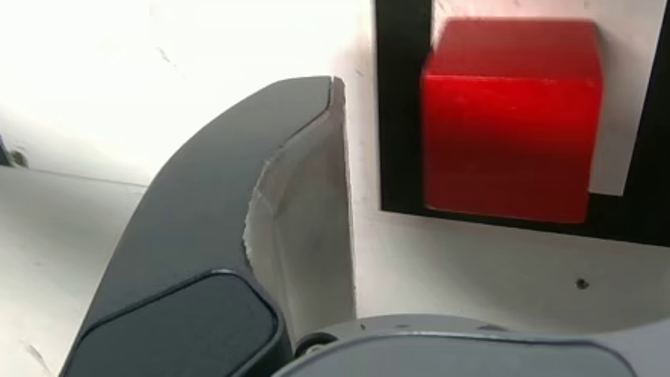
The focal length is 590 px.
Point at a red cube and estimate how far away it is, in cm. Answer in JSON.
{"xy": [512, 85], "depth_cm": 13.5}
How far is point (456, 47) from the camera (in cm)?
15.2
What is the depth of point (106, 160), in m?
0.243
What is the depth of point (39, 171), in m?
0.259
